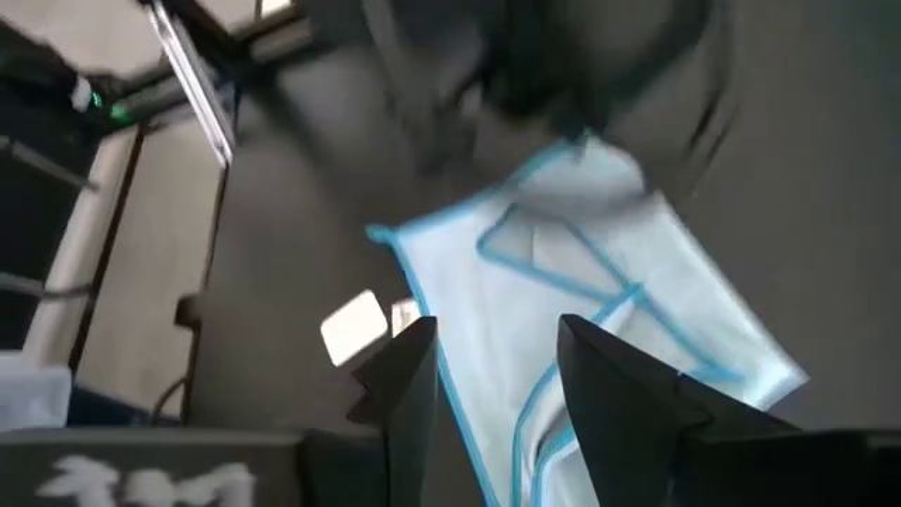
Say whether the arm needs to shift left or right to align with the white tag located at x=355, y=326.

Confirmed: left.

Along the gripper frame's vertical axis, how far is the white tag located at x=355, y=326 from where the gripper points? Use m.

You'd move 0.109m down.

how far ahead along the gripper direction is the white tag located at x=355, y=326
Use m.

Estimated 0.198m.

